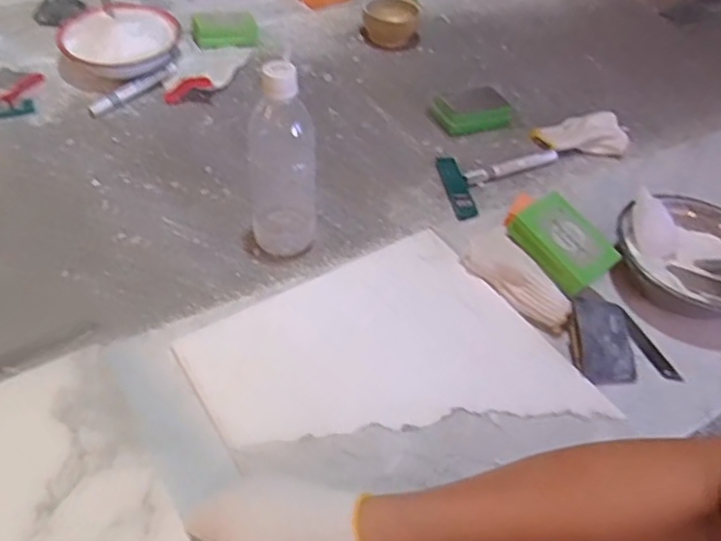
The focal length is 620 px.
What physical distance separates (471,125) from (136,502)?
2.044 feet

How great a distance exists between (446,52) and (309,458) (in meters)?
0.730

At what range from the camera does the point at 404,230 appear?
709mm

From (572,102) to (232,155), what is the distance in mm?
526

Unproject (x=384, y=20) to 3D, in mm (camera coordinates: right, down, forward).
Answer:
(38, -397, 975)

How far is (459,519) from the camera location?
1.183 ft

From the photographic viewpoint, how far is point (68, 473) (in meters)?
0.448

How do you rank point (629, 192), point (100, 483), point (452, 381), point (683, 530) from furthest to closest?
point (629, 192) > point (452, 381) > point (100, 483) > point (683, 530)

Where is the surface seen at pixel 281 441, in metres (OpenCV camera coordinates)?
(-0.063, 0.136, 0.502)

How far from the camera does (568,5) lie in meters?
1.186

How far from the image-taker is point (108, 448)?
0.468m

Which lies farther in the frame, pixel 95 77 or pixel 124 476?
pixel 95 77

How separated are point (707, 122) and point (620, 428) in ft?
2.017

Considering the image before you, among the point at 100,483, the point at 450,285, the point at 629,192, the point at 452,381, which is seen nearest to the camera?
the point at 100,483

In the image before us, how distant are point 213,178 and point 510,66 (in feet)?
1.750

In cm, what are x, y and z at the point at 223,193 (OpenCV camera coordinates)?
(-16.2, -9.1, 72.5)

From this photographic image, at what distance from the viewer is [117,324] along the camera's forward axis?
578 millimetres

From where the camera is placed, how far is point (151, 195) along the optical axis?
2.321ft

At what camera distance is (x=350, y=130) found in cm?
83.5

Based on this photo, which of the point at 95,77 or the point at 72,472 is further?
the point at 95,77

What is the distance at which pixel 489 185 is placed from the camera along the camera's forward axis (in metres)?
0.779

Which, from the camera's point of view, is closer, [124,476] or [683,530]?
[683,530]

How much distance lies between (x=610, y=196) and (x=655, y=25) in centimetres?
56.3
